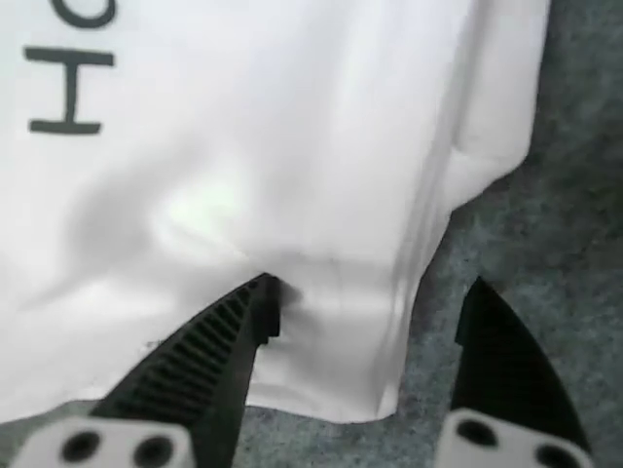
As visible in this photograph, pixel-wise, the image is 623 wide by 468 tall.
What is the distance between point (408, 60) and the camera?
0.10m

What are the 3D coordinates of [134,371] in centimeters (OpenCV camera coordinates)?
(-3.5, 2.9, 9.1)

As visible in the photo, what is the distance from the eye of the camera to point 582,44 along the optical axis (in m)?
0.09

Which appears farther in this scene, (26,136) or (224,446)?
(26,136)

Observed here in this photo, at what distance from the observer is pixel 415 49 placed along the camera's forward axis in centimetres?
9.9

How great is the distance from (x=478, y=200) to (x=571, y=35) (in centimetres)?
4.0

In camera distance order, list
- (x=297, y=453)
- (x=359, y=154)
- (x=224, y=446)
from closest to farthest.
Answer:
(x=224, y=446) < (x=359, y=154) < (x=297, y=453)

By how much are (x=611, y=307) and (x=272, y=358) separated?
0.10m

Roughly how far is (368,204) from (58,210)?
8.5 cm

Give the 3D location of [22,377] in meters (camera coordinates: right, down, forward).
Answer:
(-0.092, 0.048, 0.144)

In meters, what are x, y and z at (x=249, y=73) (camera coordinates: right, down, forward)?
(-0.014, -0.039, 0.110)

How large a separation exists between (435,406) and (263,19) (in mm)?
123

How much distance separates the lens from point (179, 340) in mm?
100

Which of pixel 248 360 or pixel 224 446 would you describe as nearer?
pixel 224 446

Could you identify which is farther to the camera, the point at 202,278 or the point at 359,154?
the point at 202,278

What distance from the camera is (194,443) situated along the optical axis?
0.248 feet

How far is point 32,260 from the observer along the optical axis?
0.423 ft

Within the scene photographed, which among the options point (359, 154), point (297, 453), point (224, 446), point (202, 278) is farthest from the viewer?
point (297, 453)

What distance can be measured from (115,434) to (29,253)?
3.03 inches

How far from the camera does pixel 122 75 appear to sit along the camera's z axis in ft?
0.37

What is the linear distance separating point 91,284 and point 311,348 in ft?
0.23

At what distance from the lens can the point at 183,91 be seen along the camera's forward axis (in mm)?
113

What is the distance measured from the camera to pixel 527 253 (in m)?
0.12
